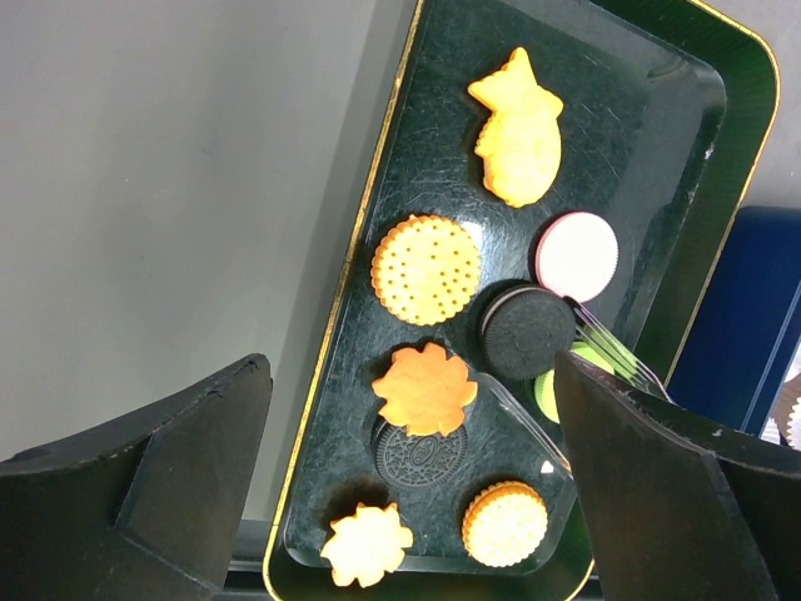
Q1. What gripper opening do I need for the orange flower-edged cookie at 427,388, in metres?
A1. 0.039 metres

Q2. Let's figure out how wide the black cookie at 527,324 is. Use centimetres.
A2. 4.6 centimetres

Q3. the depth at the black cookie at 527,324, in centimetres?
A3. 22.7 centimetres

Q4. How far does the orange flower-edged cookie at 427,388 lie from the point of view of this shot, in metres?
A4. 0.217 metres

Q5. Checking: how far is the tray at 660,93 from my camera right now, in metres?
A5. 0.235 metres

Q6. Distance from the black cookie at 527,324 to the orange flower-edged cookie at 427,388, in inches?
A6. 2.2 inches

